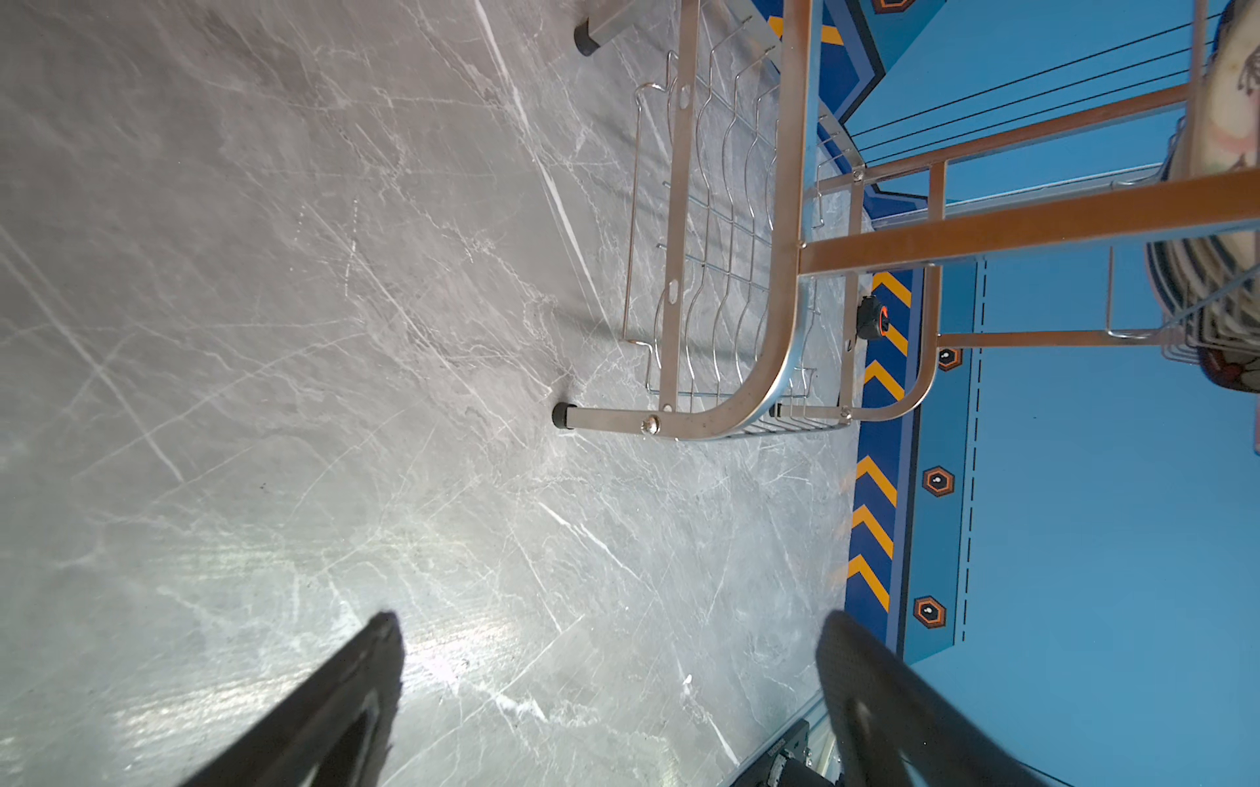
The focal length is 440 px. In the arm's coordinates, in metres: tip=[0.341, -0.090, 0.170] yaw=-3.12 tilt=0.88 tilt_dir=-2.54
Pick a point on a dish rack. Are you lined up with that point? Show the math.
Dish rack: pixel (741, 318)
Spot straight below the gripper: (365, 496)
Gap right in the picture ≈ 0.344 m
Gap up in the picture ≈ 0.103 m
Picture right, in the arm's axes = (cos(yaw), sin(yaw)) = (cos(-3.12), sin(-3.12)) = (-1.000, -0.022)
Picture up, in the arm's axes = (-sin(yaw), cos(yaw)) = (0.022, -1.000)
Move = gap right × picture right + gap up × picture up = 0.344 × (-1.000, -0.022) + 0.103 × (0.022, -1.000) = (-0.342, -0.111) m
New position = tip + move = (0.341, -0.090) + (-0.342, -0.111) = (-0.001, -0.201) m
Length of the move = √((-0.342)² + (-0.111)²) = 0.360 m
Lined up (within 0.02 m)? 0.360 ≥ 0.02, so no
